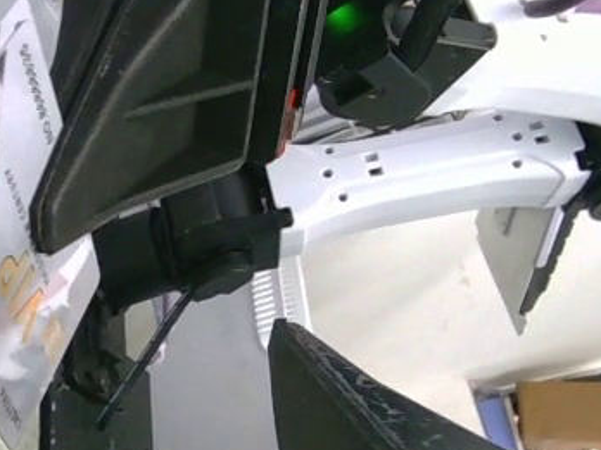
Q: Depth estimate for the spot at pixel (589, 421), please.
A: 255.3 centimetres
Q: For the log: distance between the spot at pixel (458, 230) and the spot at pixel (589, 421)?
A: 113.3 centimetres
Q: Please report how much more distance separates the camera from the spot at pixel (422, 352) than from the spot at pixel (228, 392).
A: 154.5 centimetres
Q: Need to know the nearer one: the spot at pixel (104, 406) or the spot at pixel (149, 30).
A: the spot at pixel (149, 30)
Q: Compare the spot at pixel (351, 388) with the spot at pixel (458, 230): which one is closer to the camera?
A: the spot at pixel (351, 388)
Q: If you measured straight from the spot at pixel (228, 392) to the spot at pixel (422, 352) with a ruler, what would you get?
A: 161.3 centimetres
